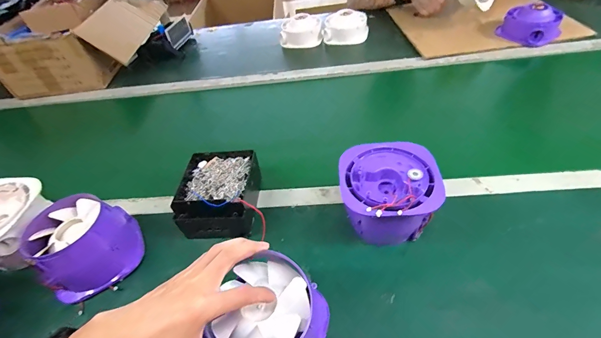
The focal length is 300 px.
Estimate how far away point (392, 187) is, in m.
0.42
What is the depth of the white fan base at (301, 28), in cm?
97.5
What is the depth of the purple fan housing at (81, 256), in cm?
48.1
